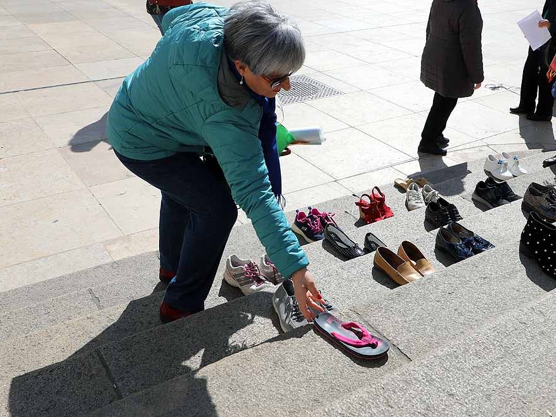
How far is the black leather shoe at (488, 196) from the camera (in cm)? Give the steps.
Edge pixels: (476, 185), (507, 203)
Actual size across the line of sight ≈ 29.0 cm
Size in pixels = sqrt((507 - 476)^2 + (203 - 185)^2) = 36 px
Focal length ≈ 600 px
Distance from the camera = focal length * actual size / size in pixels = 600 * 29.0 / 36 = 483.3 cm
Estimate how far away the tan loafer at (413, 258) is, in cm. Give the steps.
Edge pixels: (400, 243), (433, 272)
Actual size across the line of sight ≈ 25.8 cm
Size in pixels = sqrt((433 - 400)^2 + (272 - 243)^2) = 44 px
Distance from the camera = focal length * actual size / size in pixels = 600 * 25.8 / 44 = 351.8 cm
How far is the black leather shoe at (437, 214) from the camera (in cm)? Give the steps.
Edge pixels: (437, 201), (437, 228)
Actual size across the line of sight ≈ 18.8 cm
Size in pixels = 228 - 201 = 27 px
Distance from the camera = focal length * actual size / size in pixels = 600 * 18.8 / 27 = 417.8 cm
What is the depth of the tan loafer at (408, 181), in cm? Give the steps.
Edge pixels: (394, 186), (430, 183)
Actual size across the line of sight ≈ 30.9 cm
Size in pixels = sqrt((430 - 394)^2 + (186 - 183)^2) = 36 px
Distance from the camera = focal length * actual size / size in pixels = 600 * 30.9 / 36 = 515.0 cm
